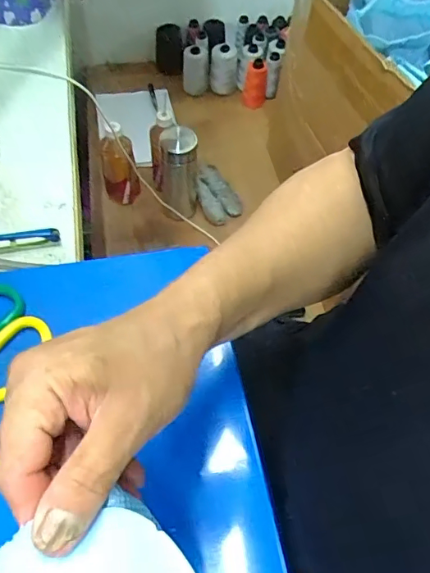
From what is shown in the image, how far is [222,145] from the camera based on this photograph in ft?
3.616

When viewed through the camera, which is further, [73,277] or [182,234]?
[182,234]

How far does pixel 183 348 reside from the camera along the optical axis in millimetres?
235

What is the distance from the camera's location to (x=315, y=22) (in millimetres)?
690

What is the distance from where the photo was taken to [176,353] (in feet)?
0.757

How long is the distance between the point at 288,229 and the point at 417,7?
1.550 ft

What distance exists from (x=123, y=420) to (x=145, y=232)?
0.815m

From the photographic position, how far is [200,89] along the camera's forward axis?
120.1 cm

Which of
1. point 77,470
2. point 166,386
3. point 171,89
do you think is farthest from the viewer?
point 171,89

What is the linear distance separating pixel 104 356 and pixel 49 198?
0.797m

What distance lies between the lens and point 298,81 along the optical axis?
30.15 inches

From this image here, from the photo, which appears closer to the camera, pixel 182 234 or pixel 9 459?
pixel 9 459

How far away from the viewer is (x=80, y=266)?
0.456m

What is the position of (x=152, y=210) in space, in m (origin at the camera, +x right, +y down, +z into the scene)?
(-0.135, -0.164, 1.022)

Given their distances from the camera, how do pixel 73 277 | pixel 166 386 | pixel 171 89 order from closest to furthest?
pixel 166 386 → pixel 73 277 → pixel 171 89

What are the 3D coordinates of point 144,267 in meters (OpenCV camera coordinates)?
(-0.068, -0.018, 0.458)

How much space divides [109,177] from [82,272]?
1.900ft

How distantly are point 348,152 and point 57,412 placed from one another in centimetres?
28.9

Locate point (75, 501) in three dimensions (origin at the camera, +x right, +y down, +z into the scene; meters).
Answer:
(-0.056, 0.087, 0.194)

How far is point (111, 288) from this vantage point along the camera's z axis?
0.449 metres

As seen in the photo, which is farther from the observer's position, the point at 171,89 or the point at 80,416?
the point at 171,89

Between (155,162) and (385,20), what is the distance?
552mm

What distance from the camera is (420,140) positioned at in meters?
0.320
